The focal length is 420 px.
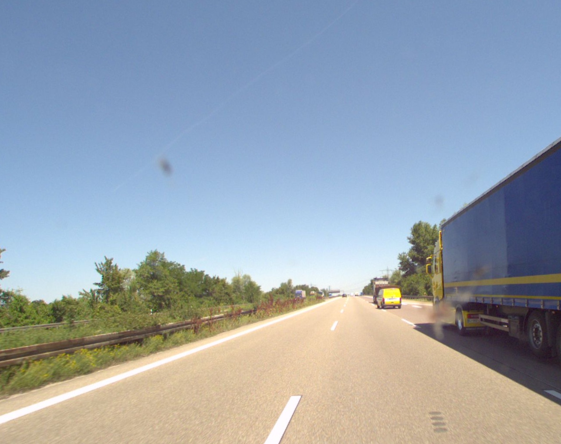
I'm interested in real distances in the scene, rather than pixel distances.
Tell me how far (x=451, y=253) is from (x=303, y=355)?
7.23 m

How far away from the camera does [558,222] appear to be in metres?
6.94

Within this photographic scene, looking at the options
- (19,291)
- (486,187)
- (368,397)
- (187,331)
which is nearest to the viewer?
(368,397)

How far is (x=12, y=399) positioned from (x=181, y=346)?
22.2 feet

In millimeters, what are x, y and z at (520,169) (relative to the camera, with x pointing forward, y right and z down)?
(8501, 5012, -1088)

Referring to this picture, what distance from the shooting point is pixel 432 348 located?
33.3 feet

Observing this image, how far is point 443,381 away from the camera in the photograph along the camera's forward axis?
6277 millimetres

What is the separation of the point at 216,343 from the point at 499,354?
29.3 feet

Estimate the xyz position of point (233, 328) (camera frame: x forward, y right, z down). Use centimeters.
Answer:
(2104, -227, 526)

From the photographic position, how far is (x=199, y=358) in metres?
10.7

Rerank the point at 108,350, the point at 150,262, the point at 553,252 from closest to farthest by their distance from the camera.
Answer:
1. the point at 553,252
2. the point at 108,350
3. the point at 150,262

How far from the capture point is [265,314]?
30656mm

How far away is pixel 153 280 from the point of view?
64.5 metres

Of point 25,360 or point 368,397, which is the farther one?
point 25,360

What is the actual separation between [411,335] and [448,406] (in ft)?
29.7

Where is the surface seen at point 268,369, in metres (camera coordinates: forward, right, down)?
(8.38, -0.24, 2.97)

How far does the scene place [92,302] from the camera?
5769 cm

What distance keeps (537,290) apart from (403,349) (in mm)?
3903

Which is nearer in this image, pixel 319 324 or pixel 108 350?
pixel 108 350

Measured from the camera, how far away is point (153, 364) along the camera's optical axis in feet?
32.9

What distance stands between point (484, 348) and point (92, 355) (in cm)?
924

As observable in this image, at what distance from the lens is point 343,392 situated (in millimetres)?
5981

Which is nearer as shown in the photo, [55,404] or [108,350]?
[55,404]
